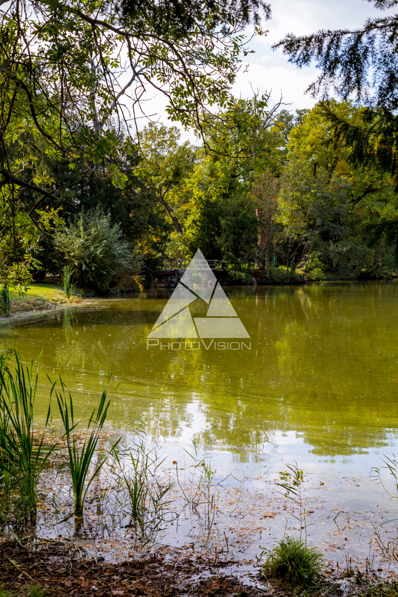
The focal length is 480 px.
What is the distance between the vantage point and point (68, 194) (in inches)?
779

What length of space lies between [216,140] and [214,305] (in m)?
14.9

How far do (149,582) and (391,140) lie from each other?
9.37 ft

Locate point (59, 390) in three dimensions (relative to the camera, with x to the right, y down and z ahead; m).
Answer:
(-1.96, 1.29, 6.71)

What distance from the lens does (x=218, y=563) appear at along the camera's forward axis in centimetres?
250

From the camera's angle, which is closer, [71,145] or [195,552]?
[195,552]

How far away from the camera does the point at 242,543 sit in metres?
2.74

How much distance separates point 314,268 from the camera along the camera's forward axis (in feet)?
113

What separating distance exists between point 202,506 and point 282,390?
3822 mm

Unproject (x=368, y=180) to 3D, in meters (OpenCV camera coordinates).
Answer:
(12.30, -8.54, 34.56)

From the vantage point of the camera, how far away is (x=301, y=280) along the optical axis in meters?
32.1

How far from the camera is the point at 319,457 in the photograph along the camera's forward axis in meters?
4.30

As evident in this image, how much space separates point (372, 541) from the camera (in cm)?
276

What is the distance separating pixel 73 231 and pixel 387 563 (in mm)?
20015

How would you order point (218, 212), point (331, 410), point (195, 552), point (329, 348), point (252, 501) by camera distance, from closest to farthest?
1. point (195, 552)
2. point (252, 501)
3. point (331, 410)
4. point (329, 348)
5. point (218, 212)

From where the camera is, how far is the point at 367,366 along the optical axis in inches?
326

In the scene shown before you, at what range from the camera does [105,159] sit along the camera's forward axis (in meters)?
4.56

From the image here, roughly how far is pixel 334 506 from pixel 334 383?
4.10 m

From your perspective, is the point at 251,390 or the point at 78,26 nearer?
the point at 78,26

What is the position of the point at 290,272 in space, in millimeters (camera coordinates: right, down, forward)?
(6322, -1783, 32938)

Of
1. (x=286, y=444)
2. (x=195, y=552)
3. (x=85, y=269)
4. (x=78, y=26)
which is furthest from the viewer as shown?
(x=85, y=269)

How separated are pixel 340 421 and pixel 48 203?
53.2 ft

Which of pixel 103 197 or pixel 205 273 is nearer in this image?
pixel 103 197
